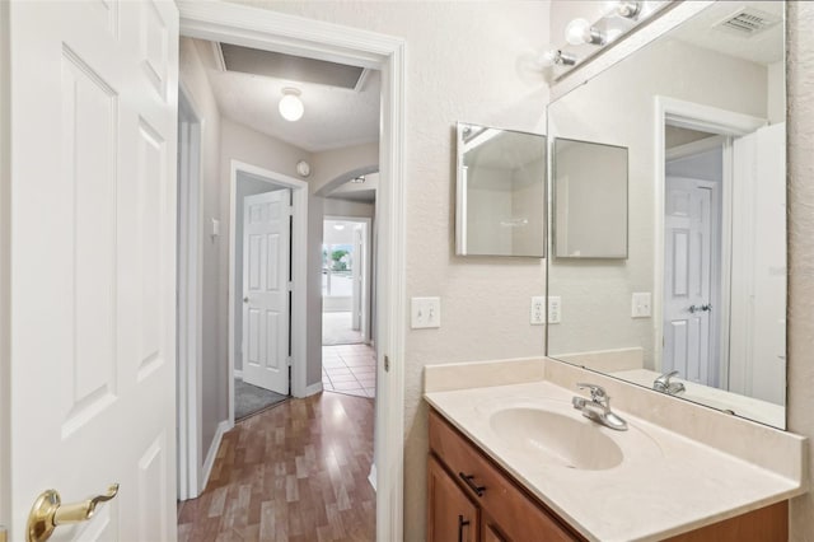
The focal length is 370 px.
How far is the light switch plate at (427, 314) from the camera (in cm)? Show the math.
Opposite edges: (425, 296), (425, 329)
Real size: about 12.4 cm
Size in pixels = 329 - 296 = 33 px
Depth = focal length * real size / size in pixels = 370 * 12.4 / 33 = 139.0 cm
